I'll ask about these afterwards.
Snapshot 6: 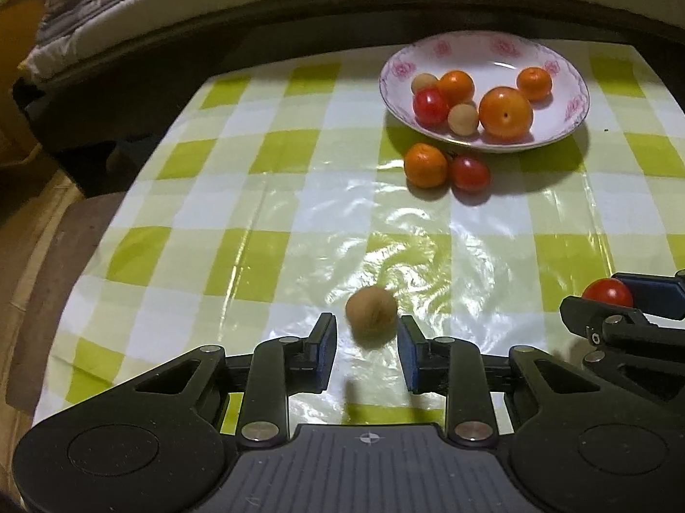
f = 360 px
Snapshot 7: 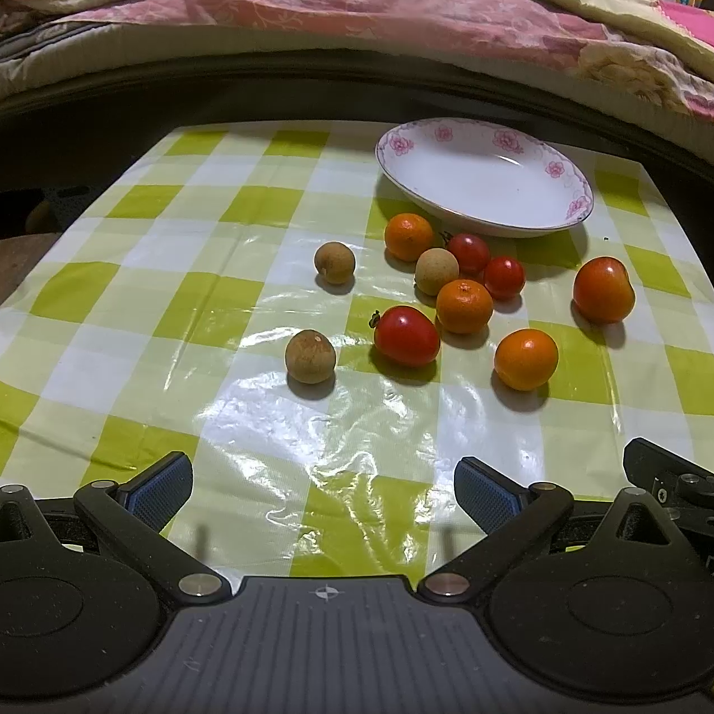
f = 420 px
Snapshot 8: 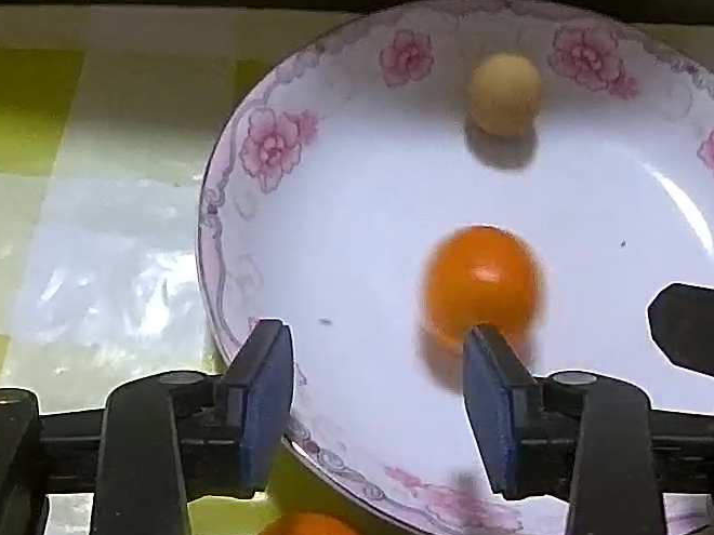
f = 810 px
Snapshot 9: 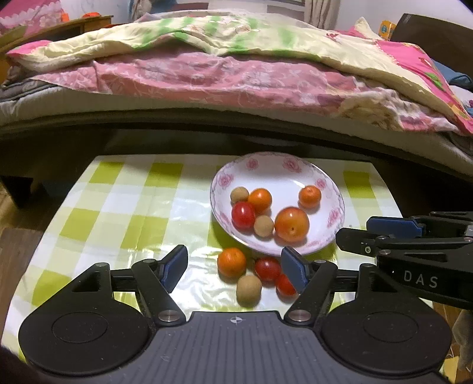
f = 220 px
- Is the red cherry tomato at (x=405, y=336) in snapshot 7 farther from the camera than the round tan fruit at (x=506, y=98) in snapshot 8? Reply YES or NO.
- NO
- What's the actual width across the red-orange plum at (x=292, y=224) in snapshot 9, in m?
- 0.04 m
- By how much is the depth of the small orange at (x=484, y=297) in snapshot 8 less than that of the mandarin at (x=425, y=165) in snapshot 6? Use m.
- 0.05 m
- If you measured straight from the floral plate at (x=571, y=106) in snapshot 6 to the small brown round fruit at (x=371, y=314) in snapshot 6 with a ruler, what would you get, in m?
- 0.24 m
